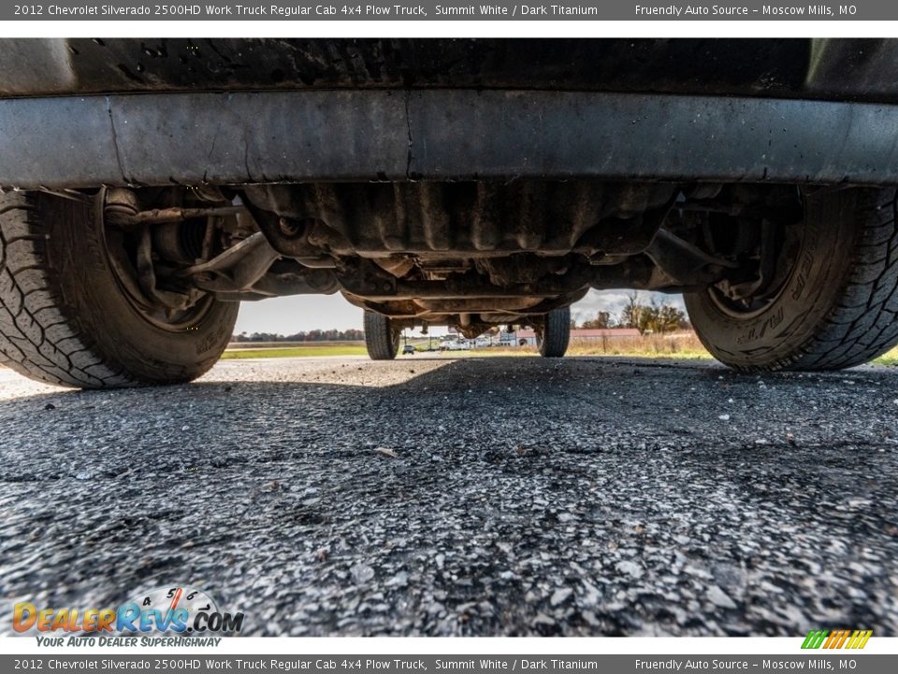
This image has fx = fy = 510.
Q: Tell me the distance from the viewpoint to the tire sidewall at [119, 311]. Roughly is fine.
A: 1.26 m
